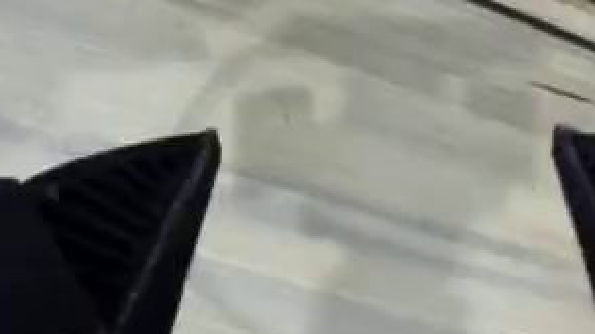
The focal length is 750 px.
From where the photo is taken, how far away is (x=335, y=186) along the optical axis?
499 mm

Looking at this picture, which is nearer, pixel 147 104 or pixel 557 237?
pixel 147 104

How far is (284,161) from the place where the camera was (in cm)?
49.3

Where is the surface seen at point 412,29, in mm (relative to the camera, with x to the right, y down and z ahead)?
(76, -91, 483)

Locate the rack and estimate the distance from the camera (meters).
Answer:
(534, 15), 0.486 meters

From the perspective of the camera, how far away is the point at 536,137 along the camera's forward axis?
19.80 inches

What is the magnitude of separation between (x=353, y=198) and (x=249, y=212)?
0.225ft

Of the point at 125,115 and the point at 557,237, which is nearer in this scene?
the point at 125,115

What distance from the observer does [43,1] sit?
46.4 cm

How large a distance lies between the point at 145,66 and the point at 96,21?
4.0 cm

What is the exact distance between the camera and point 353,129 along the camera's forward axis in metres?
0.49

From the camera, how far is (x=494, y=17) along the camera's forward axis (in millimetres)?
486

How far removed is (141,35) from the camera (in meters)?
0.47

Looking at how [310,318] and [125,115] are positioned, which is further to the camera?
[310,318]

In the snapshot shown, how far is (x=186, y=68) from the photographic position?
477mm

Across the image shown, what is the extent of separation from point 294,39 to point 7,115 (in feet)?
0.59

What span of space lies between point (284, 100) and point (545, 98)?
17.9cm

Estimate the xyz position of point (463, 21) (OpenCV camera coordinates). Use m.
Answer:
(0.111, -0.097, 0.485)
